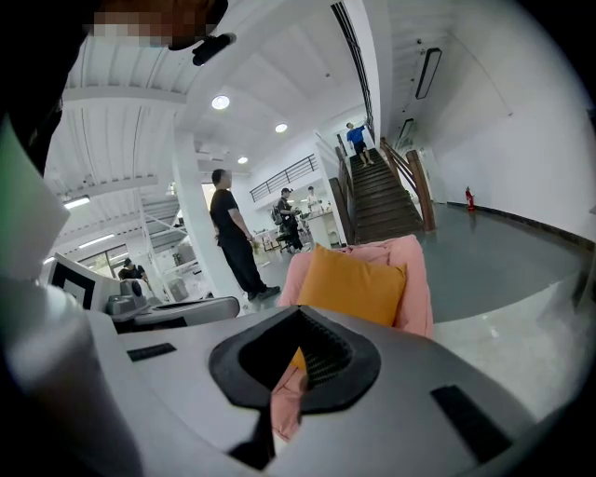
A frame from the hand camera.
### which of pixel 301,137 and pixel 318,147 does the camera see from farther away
Pixel 301,137

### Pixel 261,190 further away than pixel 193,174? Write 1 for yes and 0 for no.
1

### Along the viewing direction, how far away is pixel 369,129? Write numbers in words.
Four hundred seventy-one centimetres

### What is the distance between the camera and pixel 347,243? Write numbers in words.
Two hundred fifty-one centimetres

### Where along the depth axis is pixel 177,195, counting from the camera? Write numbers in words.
One hundred forty centimetres

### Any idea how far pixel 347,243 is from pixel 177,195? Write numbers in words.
Two hundred seventy-three centimetres

